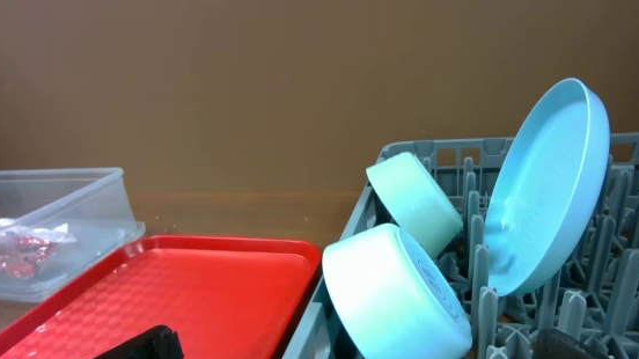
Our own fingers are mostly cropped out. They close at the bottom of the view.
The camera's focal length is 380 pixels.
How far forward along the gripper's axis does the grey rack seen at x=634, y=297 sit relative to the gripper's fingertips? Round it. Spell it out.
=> Seven inches.
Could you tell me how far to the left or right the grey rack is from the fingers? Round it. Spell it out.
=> Nine inches right.
